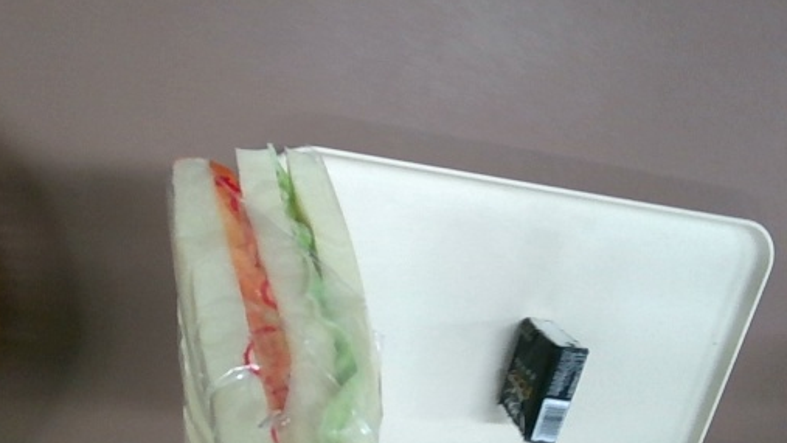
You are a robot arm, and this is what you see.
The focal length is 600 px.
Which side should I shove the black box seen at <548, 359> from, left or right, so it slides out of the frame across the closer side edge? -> Left
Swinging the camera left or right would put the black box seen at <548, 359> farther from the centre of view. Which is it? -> Left
